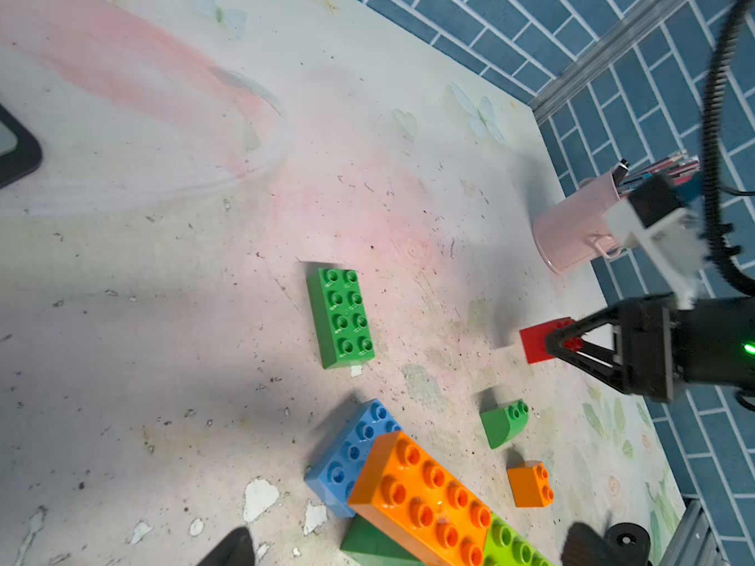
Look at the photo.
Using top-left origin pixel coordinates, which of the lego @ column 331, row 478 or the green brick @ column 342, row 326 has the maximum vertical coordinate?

the lego

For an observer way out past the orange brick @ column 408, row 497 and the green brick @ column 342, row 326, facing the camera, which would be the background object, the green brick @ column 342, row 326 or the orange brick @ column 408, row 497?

the orange brick

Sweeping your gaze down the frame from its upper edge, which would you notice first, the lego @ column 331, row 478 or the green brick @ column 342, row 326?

the green brick

